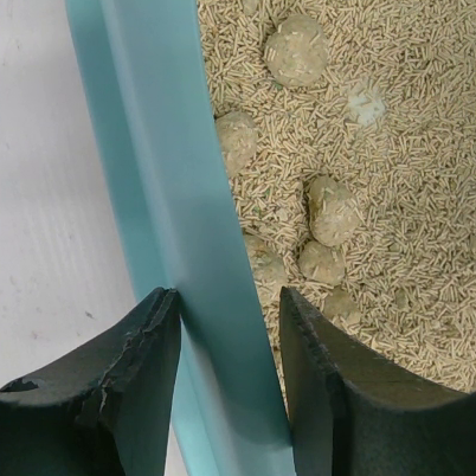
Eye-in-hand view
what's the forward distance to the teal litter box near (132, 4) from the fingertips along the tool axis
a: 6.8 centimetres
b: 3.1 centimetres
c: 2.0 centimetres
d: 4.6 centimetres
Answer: b
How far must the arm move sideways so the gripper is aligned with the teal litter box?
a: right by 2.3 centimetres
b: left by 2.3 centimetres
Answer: b
